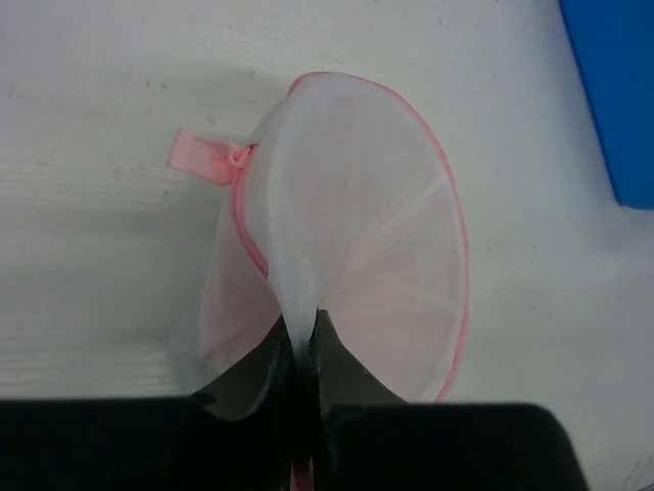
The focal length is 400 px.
Input: From the camera, how far is point 355,65? Measure in cm.
Output: 27.1 centimeters
Input: What's the camera depth reading for point 1,147? Measure in cm.
Output: 18.4 centimeters
Input: From the camera, how far is point 566,192? Measure in cm.
Output: 38.4 centimeters
Input: Is point 399,331 farther from the camera than point 466,333, or is it the other way around?
Output: point 466,333
